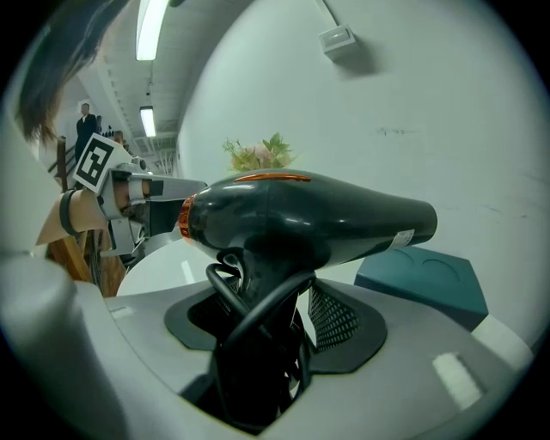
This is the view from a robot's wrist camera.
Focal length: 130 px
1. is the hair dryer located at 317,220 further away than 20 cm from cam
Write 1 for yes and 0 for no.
0
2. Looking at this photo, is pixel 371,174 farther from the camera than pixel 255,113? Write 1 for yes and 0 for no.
0
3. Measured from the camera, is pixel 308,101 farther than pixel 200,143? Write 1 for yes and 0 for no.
0
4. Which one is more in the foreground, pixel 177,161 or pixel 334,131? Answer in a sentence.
That would be pixel 334,131.
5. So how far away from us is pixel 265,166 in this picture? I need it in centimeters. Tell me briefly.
About 30.3 cm from the camera.
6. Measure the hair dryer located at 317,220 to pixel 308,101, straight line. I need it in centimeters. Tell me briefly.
40.4 cm or so.
